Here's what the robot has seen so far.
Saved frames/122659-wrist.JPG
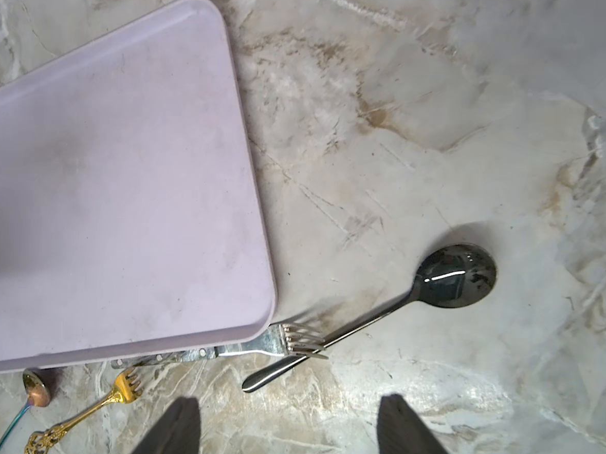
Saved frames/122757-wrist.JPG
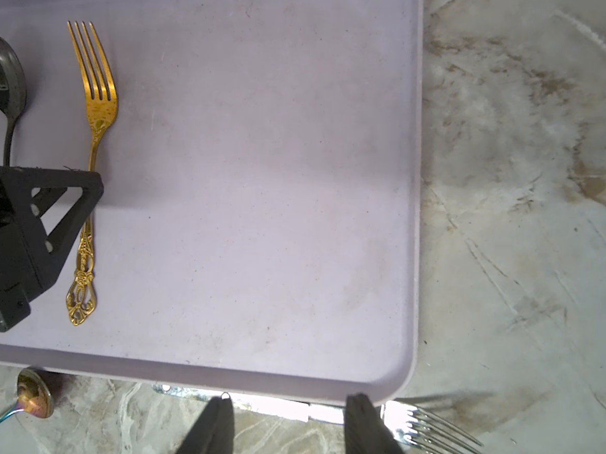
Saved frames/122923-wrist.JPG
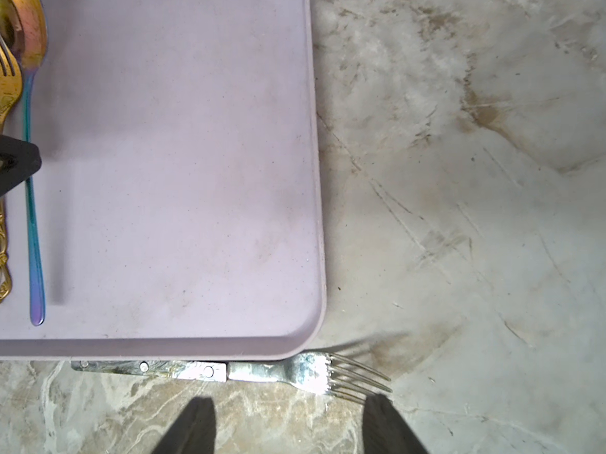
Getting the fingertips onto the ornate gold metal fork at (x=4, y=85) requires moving 21.0 cm left, 5.5 cm up and 20.0 cm forward.
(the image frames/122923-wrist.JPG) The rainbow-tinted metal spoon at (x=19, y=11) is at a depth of 20.9 cm.
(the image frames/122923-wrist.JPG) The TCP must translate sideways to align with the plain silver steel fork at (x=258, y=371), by 2.2 cm left.
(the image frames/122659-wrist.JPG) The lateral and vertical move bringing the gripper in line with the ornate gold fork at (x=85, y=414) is 20.3 cm left and 22.5 cm down.
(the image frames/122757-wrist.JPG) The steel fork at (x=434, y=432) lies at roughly 22.0 cm from the camera.
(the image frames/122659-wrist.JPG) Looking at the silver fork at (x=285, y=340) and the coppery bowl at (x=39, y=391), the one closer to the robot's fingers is the silver fork.
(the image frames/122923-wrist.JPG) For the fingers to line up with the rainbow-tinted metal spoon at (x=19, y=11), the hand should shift 16.7 cm left.
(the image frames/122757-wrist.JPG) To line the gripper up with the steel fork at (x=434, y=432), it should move 9.1 cm right and 12.6 cm down.
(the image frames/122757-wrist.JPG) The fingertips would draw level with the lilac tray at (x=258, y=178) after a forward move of 16.2 cm.
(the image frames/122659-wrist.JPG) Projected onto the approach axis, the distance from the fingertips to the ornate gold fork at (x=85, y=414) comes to 15.8 cm.
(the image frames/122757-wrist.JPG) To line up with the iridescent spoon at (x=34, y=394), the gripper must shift left.
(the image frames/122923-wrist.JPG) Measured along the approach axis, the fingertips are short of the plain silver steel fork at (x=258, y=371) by 9.7 cm.
